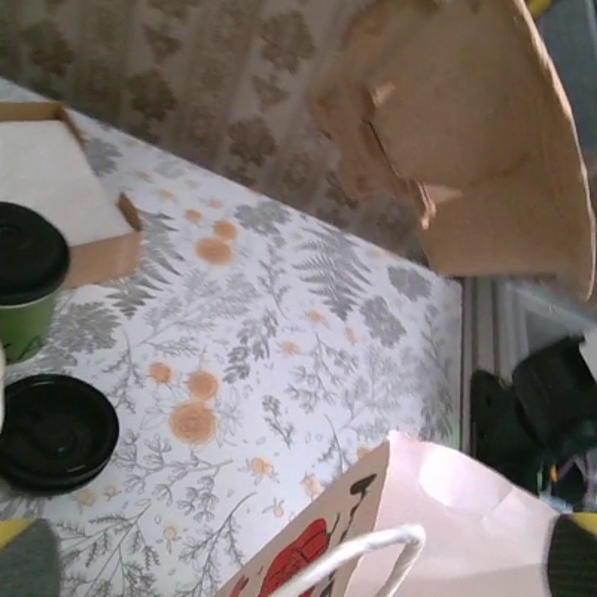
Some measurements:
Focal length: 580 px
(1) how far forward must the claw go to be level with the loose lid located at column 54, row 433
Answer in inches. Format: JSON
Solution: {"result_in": 11.0}
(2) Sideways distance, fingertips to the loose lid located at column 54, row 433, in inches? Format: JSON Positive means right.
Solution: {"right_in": -7.0}
